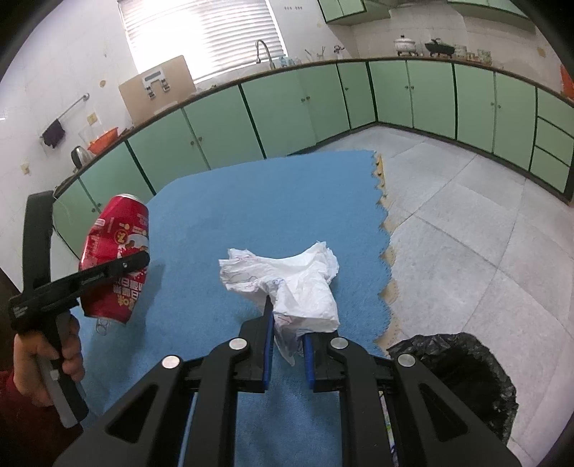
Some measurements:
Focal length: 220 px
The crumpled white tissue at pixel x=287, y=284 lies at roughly 5in from the camera.
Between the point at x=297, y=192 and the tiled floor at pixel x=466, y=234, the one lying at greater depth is the tiled floor at pixel x=466, y=234.
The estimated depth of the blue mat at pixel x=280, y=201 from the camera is 11in.
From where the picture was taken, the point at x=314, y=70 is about 54in away.
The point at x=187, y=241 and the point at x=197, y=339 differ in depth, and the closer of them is the point at x=197, y=339.
